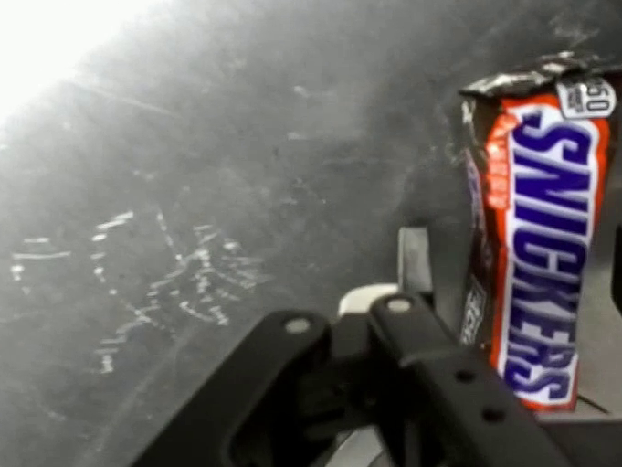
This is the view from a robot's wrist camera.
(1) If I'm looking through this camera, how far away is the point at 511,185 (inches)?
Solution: 5.4 inches
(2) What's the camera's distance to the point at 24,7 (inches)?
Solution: 6.3 inches
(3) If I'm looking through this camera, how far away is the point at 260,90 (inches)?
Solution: 6.3 inches
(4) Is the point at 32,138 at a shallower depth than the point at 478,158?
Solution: No
